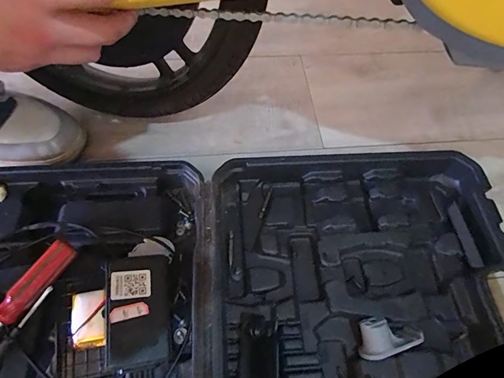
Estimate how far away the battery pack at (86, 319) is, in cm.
32.2
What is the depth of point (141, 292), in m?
0.312
